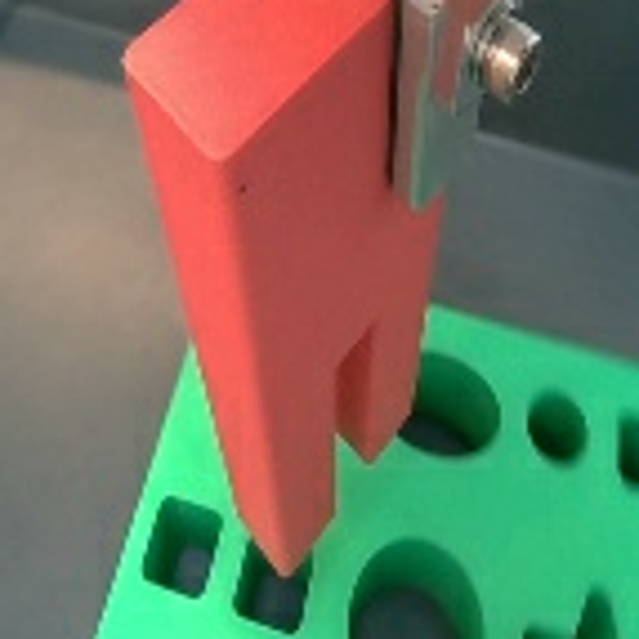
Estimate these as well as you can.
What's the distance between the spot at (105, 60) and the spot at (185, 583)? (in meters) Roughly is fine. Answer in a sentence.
As the crow flies, the spot at (105, 60) to the spot at (185, 583) is 0.28 metres.
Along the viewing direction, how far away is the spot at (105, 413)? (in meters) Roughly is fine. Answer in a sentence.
In this image, the depth of the spot at (105, 413) is roughly 0.36 metres.
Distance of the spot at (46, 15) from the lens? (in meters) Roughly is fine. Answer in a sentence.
The spot at (46, 15) is at a depth of 0.48 metres.
